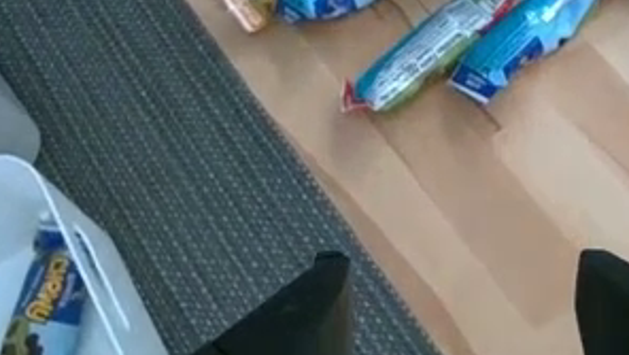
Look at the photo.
The camera is separated from point (52, 149) by 42.2 cm.
From the look of it, point (581, 47) is 38.4 cm from the camera.
The distance between the lens and point (105, 353) is 36.6 cm.
From where the picture was taken, point (417, 186) is about 37.5 cm away.
Point (462, 256) sits 35.8 cm from the camera.
From the lens, point (143, 126) is about 41.6 cm away.
